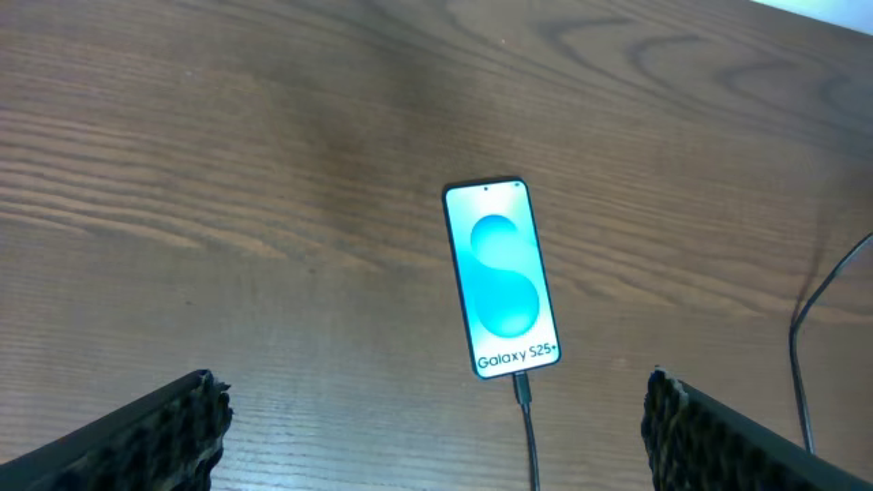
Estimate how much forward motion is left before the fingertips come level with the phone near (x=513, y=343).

216mm

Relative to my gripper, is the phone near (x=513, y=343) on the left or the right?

right

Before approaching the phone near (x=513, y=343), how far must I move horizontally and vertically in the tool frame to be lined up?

right: 59mm / down: 155mm

